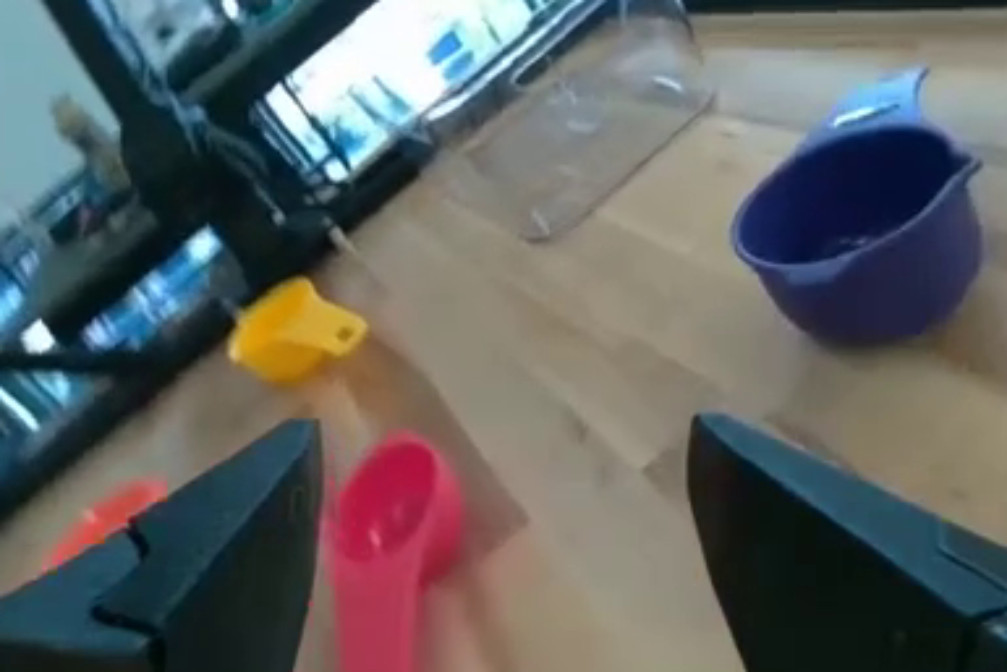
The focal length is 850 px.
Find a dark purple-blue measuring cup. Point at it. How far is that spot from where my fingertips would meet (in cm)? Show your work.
Where the fingertips would meet: at (520, 453), depth: about 10.9 cm
Dark purple-blue measuring cup: at (851, 200), depth: about 32.0 cm
Ahead = object depth - fingertip depth = 32.0 - 10.9 = 21.1 cm
Right of the fingertips: about 14.6 cm
Down from the fingertips: about -6.0 cm
Straight-line distance = sqrt(ahead^2 + right^2 + down^2) = sqrt(21.1^2 + 14.6^2 + (-6.0)^2) = 26.4 cm
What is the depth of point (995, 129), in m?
0.337
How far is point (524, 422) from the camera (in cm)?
38.7
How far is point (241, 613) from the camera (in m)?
0.073
